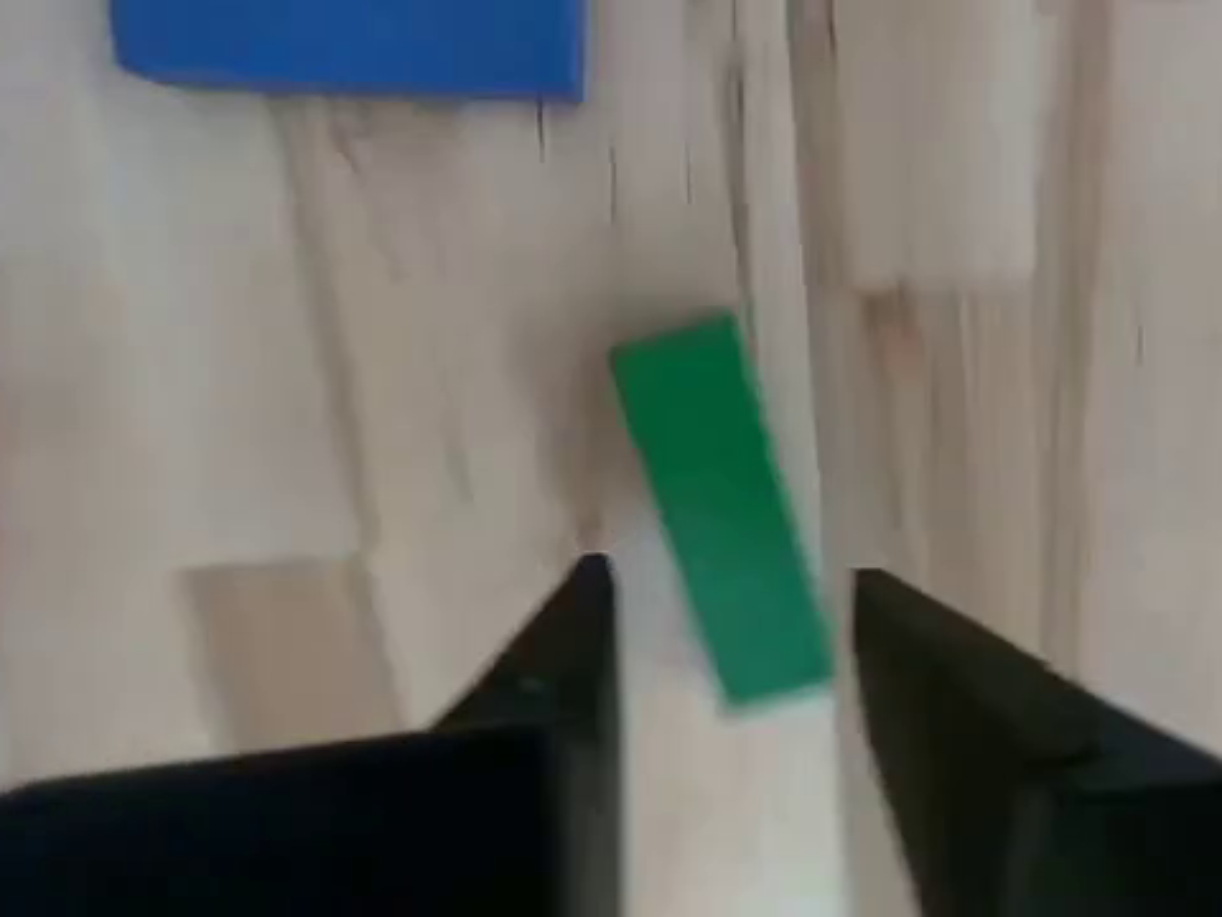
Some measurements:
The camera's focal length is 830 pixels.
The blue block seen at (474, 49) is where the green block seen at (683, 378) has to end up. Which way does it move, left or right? left
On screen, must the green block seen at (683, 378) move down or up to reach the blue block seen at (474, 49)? up
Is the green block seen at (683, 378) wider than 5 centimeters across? no
